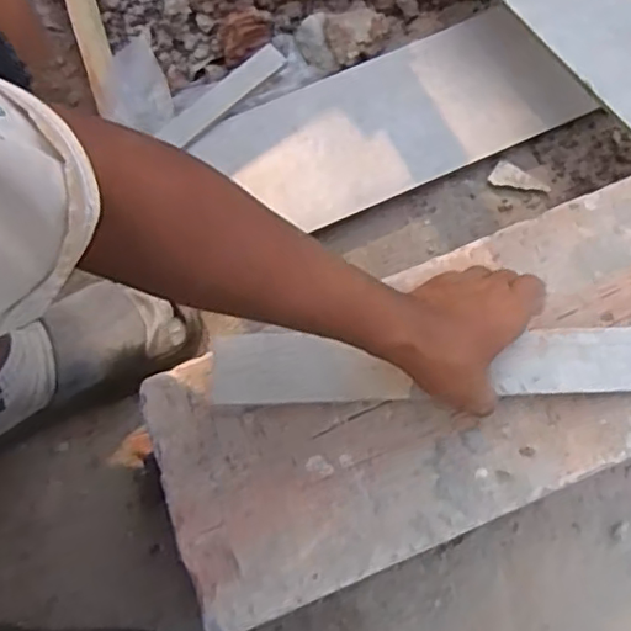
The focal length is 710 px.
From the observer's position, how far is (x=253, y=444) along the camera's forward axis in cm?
56.6

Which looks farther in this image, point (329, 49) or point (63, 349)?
point (329, 49)

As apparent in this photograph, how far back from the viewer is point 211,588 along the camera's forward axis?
1.791 feet

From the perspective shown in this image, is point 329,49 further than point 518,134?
Yes

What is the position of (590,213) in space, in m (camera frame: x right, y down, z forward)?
(0.229, -0.085, 0.567)

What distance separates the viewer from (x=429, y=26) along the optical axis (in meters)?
0.775

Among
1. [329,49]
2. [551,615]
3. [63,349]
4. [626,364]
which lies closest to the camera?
[626,364]

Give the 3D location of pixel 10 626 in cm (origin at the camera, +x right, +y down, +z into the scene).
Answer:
(-25.2, 25.6, 66.3)

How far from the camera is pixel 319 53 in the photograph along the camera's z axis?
76.2 centimetres

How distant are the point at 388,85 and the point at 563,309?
309mm

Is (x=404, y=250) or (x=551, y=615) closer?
(x=551, y=615)

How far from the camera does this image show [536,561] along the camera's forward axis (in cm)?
60.2

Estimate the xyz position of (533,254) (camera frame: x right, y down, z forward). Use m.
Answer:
(0.178, -0.051, 0.565)

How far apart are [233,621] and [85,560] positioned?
7.97 inches

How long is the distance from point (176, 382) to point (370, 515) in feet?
0.606

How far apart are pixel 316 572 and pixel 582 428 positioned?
8.61 inches

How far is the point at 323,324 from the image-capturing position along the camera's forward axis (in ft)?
1.362

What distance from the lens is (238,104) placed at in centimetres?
73.8

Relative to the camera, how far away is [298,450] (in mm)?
558

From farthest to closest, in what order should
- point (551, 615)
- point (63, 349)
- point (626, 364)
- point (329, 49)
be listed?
point (329, 49) → point (63, 349) → point (551, 615) → point (626, 364)

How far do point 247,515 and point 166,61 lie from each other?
0.503 metres

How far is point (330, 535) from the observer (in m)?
0.539

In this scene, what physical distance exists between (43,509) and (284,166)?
0.384 metres
